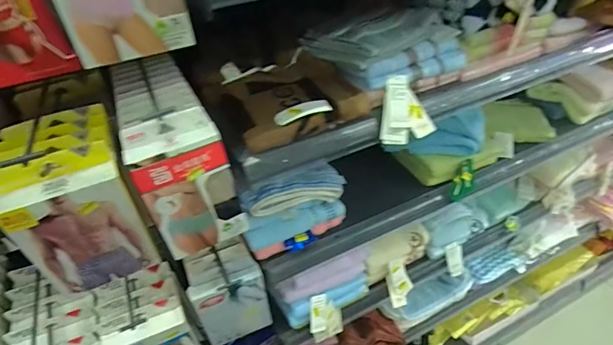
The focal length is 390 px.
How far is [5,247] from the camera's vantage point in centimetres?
58.6

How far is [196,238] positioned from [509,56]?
59.5 cm

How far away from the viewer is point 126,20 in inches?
14.48

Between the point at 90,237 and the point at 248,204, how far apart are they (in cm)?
23.4

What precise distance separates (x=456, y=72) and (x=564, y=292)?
1461 mm

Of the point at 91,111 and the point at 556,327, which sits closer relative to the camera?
the point at 91,111

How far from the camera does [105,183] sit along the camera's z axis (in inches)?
17.58

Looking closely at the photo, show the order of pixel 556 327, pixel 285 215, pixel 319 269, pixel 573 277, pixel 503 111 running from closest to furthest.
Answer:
pixel 285 215, pixel 319 269, pixel 503 111, pixel 573 277, pixel 556 327

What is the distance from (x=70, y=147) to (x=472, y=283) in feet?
3.815

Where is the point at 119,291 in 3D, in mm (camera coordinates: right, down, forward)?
(-334, 211, 683)

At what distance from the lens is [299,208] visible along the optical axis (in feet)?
2.313

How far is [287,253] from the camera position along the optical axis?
0.711 metres

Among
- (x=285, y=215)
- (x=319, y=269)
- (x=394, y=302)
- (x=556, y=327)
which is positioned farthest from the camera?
(x=556, y=327)

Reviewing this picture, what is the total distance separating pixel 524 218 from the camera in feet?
3.551

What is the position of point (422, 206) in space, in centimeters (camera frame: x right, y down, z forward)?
(23.9, 7.1, 80.1)

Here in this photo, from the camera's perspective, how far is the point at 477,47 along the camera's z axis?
63.3 centimetres

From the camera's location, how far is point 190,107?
0.483 meters

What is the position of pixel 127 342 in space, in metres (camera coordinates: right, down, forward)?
(-0.293, 0.278, 0.626)

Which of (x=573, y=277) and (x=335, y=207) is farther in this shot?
(x=573, y=277)

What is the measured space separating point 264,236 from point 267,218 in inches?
1.65

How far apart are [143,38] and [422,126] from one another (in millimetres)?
408

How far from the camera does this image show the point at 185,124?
0.481 m

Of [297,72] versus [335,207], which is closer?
[297,72]
